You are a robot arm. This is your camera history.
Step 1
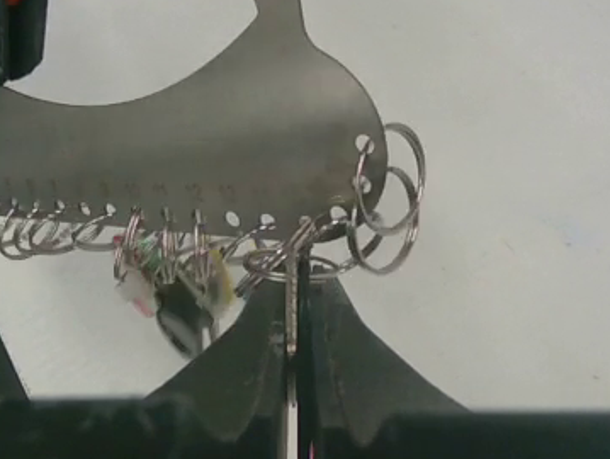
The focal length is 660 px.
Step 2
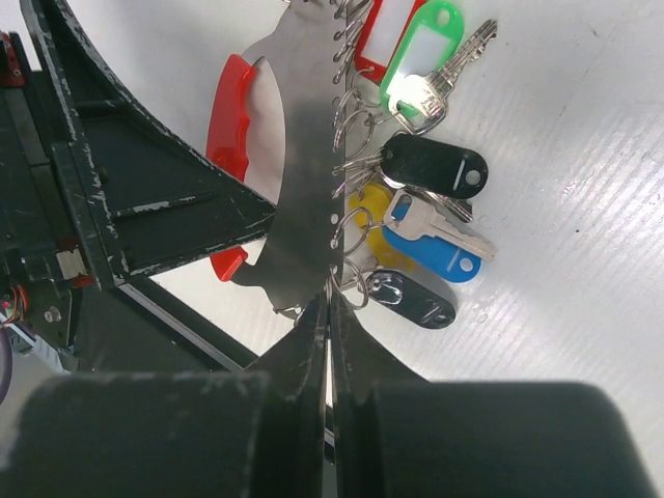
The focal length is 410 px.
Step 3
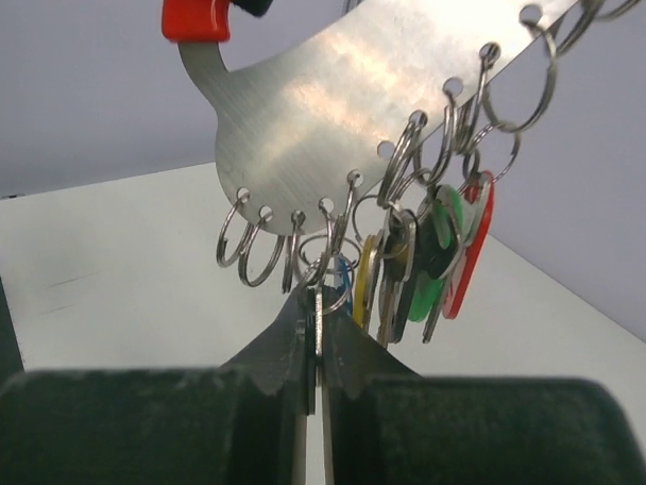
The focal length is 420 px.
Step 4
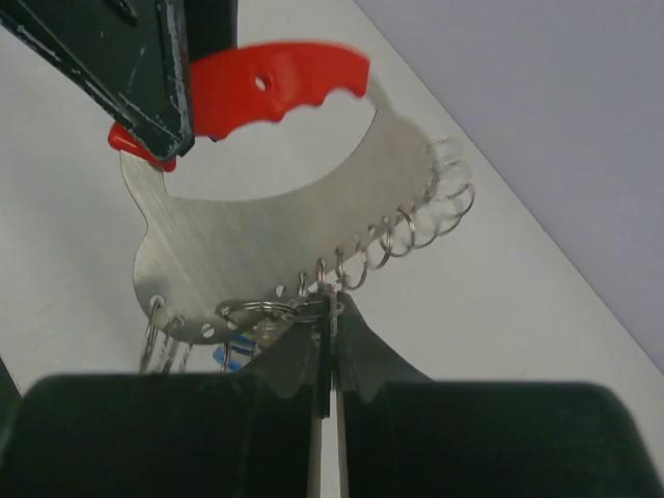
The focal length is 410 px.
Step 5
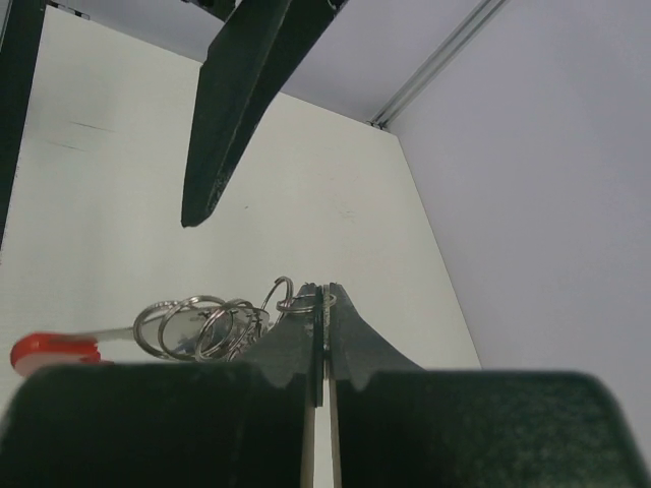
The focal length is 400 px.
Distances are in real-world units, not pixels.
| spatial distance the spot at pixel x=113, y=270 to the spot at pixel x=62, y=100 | 24.8 centimetres |
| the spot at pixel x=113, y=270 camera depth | 43.3 centimetres |
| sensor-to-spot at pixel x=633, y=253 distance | 55.0 centimetres |
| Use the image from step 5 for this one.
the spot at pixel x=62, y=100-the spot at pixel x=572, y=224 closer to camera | the spot at pixel x=62, y=100 |
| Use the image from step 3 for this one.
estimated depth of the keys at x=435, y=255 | 11.9 centimetres |
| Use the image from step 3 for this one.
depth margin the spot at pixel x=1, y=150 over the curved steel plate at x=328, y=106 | 52.6 centimetres |
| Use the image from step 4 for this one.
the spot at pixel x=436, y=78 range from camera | 71.4 centimetres |
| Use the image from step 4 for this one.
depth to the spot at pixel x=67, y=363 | 33.4 centimetres |
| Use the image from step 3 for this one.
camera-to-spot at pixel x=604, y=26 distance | 53.9 centimetres |
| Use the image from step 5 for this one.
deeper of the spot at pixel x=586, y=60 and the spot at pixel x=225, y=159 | the spot at pixel x=586, y=60 |
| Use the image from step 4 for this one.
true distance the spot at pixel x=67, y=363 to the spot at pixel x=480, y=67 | 68.0 centimetres |
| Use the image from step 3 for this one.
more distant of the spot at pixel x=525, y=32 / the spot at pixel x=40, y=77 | the spot at pixel x=40, y=77 |
